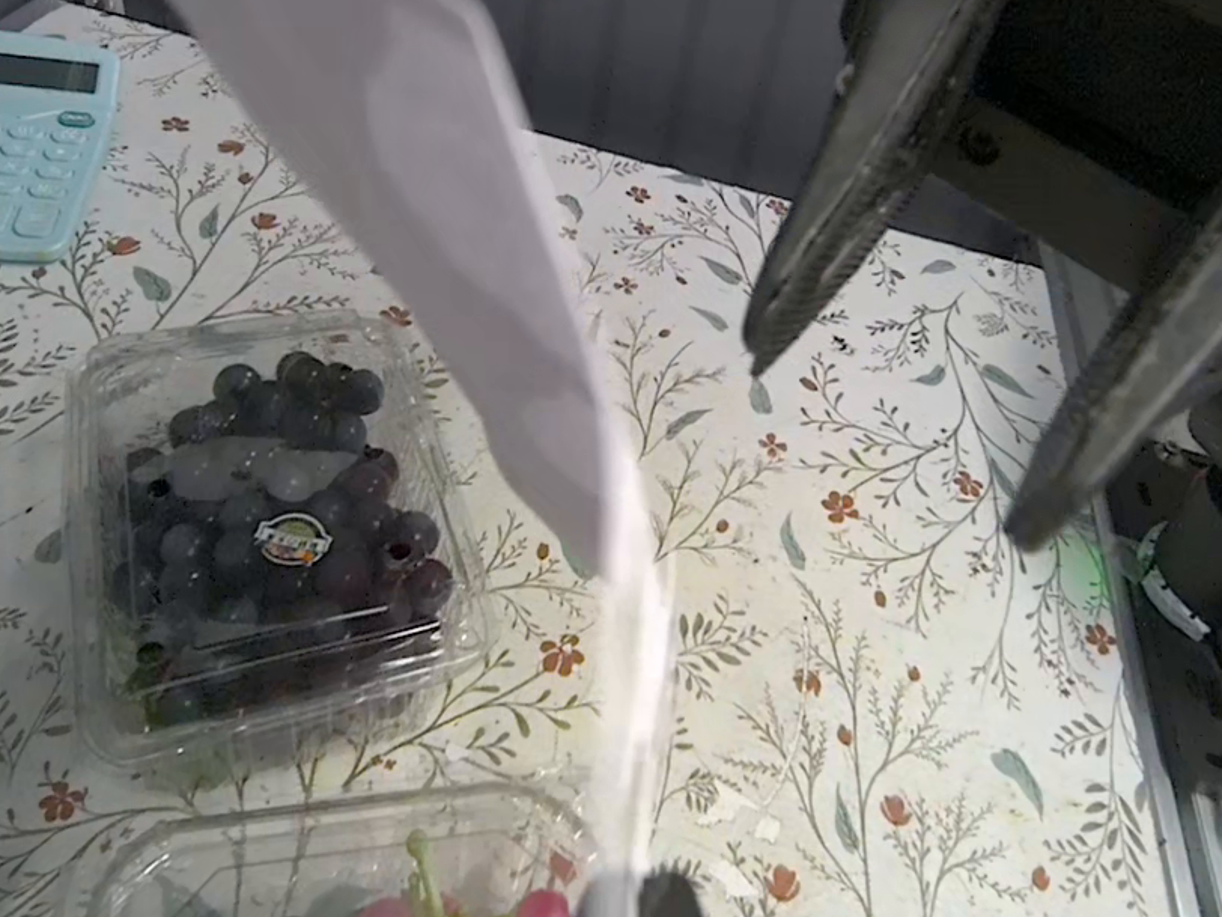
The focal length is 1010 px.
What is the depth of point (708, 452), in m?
0.515
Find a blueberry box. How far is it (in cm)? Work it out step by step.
Position in the image: (274, 600)
Edges: (70, 564), (449, 516)
Size in pixels = sqrt((449 - 70)**2 + (564 - 516)**2) = 382 px
Real size ~ 12.8 cm
Depth = focal length * real size / size in pixels = 1010 * 12.8 / 382 = 33.8 cm
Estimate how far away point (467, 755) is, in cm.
38.1
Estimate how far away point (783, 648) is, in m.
0.439
